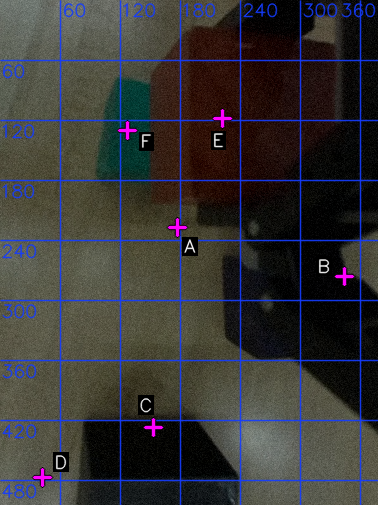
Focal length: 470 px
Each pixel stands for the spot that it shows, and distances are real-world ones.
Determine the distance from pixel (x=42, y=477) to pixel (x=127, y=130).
approx 195 millimeters
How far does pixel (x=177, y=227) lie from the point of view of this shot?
Maybe 279 millimeters.
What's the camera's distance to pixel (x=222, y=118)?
That's 133 millimeters.
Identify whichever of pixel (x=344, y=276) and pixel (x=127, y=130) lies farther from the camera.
Pixel (x=127, y=130) is the farther one.
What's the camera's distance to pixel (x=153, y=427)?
270 millimeters or so.
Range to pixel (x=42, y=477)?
It's roughly 268 millimeters from the lens.
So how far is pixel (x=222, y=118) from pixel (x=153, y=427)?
roughly 195 millimeters
